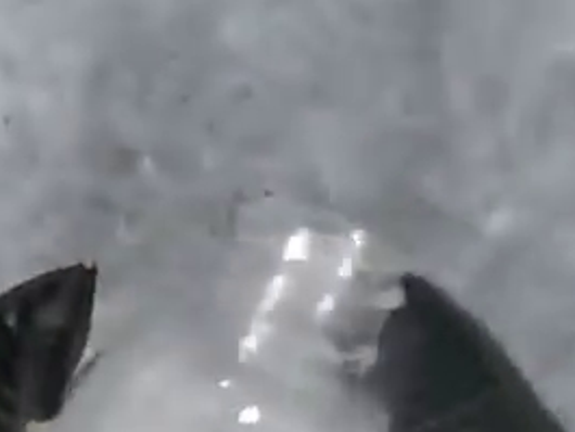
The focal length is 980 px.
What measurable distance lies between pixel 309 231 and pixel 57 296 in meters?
0.034

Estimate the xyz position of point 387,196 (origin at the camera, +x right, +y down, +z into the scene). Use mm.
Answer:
(13, -3, 130)

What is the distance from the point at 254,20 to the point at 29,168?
35 millimetres

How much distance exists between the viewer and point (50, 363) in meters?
0.108

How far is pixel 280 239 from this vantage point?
13.0 cm

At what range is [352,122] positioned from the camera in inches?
5.01

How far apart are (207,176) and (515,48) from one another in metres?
0.043

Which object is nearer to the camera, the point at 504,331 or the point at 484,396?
the point at 484,396

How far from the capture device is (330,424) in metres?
0.138

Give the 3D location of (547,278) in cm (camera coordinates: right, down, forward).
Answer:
(3.5, 0.8, 13.6)

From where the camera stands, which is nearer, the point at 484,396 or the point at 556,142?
the point at 484,396

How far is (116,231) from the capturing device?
0.128 meters

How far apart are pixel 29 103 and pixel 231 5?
0.029 metres

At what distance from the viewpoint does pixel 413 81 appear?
0.415 feet

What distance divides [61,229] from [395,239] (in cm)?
4.4

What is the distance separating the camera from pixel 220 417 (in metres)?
0.137

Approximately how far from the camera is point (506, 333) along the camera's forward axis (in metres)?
0.137

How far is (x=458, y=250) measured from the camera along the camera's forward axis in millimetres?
134

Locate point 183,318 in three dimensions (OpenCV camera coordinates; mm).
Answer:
(-14, 14, 132)

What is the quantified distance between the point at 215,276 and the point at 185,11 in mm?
35
